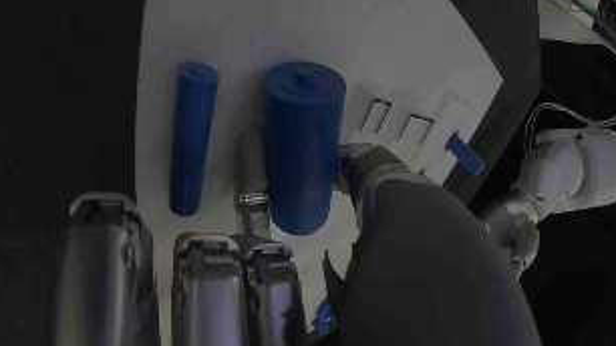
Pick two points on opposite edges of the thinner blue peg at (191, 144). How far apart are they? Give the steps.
Actual span ≈ 4.8 cm
Opposite edges: (185, 216), (199, 62)
Apparent span = √((199 - 185)² + (216 - 62)²) = 155 px
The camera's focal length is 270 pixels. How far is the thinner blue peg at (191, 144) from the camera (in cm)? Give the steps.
Distance from the camera = focal length × actual span / apparent span = 270 × 4.8 / 155 = 8.4 cm
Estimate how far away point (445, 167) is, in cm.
32.3
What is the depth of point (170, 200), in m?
0.10
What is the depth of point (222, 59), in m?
0.09
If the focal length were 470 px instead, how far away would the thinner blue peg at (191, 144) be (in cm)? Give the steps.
Distance from the camera = focal length × actual span / apparent span = 470 × 4.8 / 155 = 14.6 cm
